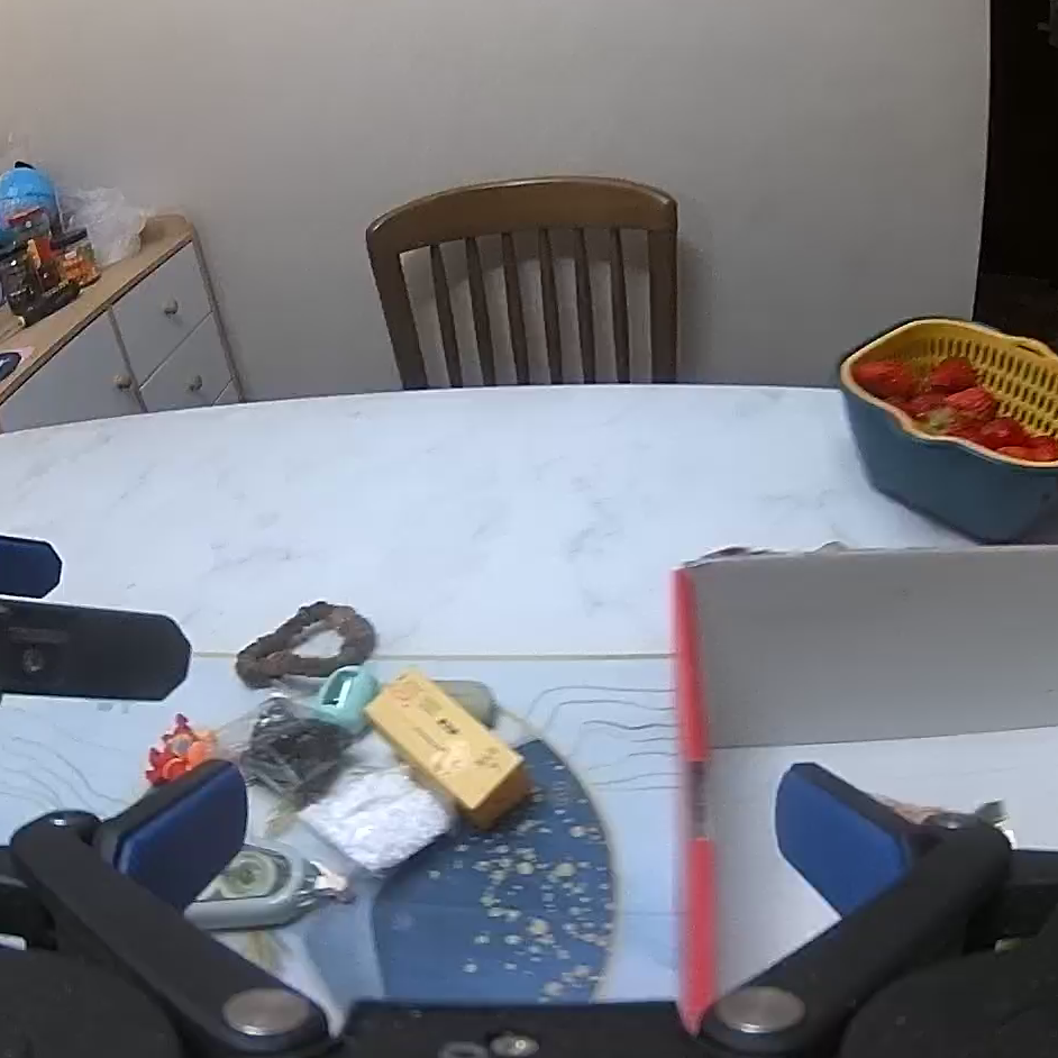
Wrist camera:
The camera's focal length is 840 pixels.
- Depth estimate for the blue mat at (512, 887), please.
- Approximately 33.5 cm
- Depth estimate for the white bag, please.
- Approximately 34.9 cm
- Depth estimate for the yellow box, please.
- Approximately 35.2 cm
- 2 cm of clearance, enough for the yellow box? Return a boolean.
- False
- Quick question, how long is the yellow box?
- Approximately 8.0 cm
